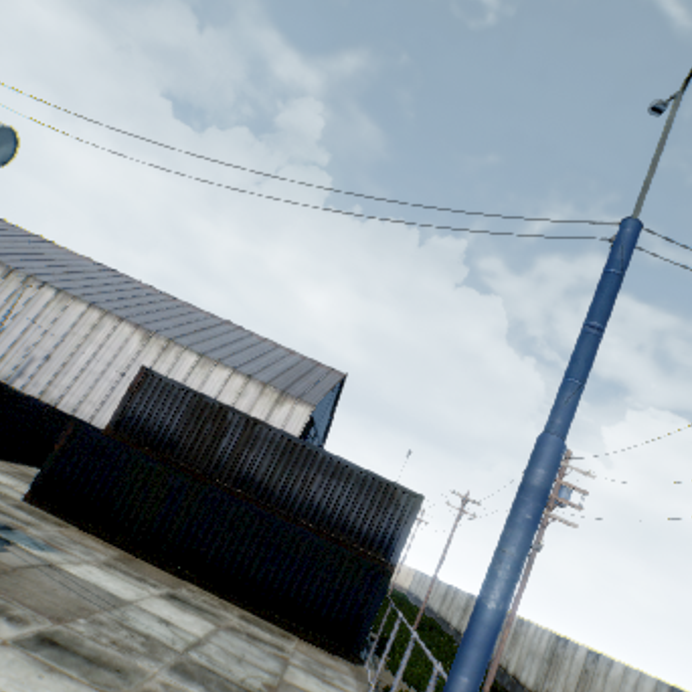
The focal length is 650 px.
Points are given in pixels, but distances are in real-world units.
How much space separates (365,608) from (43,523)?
10.3 metres

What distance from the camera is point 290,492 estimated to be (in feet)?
80.8

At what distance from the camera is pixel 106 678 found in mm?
10063

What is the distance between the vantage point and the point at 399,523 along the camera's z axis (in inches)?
956

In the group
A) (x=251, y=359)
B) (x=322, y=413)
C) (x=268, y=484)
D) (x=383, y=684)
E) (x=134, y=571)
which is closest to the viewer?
(x=134, y=571)

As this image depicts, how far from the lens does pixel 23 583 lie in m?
12.9

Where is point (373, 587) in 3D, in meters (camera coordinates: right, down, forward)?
(0.95, 7.95, 21.24)

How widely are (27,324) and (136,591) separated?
136ft

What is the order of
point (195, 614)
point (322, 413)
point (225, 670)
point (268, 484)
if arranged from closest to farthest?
point (225, 670) → point (195, 614) → point (268, 484) → point (322, 413)

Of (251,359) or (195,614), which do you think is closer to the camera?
(195,614)

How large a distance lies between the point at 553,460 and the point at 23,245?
65177mm

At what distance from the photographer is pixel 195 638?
14.8 metres

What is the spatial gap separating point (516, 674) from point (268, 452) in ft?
62.0

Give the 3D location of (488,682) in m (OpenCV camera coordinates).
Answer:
(4.94, 11.56, 22.05)

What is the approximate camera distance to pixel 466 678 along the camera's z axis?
573 cm

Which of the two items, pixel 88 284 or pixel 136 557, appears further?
pixel 88 284

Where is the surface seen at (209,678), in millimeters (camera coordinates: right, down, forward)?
(-2551, 6309, 12395)

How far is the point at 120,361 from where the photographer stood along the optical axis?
169 feet

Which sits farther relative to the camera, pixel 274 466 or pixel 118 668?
pixel 274 466

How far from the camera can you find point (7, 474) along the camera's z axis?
26494 millimetres

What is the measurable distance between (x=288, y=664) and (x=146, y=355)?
127 ft

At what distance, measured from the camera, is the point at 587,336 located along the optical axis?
6.68 m

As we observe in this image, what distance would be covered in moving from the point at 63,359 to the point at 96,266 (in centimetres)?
1713
